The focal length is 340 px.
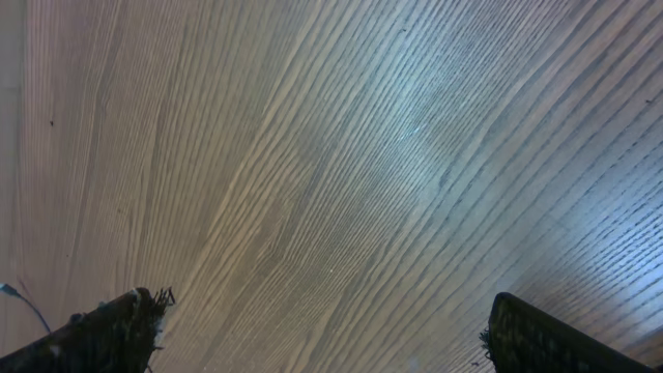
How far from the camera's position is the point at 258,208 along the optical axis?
35.8 cm

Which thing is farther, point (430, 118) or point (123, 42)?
point (123, 42)

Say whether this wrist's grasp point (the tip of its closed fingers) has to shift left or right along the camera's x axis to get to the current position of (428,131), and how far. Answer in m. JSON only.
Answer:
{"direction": "right", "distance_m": 0.079}

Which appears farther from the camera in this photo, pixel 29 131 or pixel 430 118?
pixel 29 131

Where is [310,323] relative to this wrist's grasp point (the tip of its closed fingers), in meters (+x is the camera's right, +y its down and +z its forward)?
(-0.020, 0.118, 0.275)

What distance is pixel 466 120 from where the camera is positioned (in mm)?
250

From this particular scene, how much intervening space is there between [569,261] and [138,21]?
46.3 cm

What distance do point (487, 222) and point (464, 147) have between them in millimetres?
62

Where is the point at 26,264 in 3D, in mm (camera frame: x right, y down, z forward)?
(-579, 152, 638)

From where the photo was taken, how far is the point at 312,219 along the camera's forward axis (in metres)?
0.332

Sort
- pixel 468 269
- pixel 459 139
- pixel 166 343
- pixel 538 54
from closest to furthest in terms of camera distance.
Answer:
pixel 538 54 → pixel 459 139 → pixel 468 269 → pixel 166 343

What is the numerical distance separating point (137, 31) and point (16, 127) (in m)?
0.322

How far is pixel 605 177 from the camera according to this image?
224 millimetres

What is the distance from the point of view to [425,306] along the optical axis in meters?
0.306

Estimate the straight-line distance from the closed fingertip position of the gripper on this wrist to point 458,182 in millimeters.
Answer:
202

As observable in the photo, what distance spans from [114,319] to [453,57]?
250 millimetres

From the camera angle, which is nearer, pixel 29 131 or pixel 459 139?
pixel 459 139

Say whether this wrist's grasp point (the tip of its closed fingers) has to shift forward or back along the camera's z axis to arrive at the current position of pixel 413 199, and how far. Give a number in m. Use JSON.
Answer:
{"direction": "forward", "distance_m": 0.189}

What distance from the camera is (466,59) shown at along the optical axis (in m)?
0.240

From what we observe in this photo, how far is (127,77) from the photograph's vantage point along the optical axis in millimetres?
389

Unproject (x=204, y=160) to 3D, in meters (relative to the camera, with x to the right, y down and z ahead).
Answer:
(-0.137, -0.028, 0.372)

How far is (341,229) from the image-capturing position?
1.054 ft

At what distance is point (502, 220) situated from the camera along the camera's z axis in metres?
0.258

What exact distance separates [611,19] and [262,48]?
10.02 inches

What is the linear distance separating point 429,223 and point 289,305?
18.8 cm

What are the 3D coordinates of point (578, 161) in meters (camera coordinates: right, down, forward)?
(0.171, -0.016, 0.227)

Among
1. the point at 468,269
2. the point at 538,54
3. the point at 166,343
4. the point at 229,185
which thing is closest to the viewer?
the point at 538,54
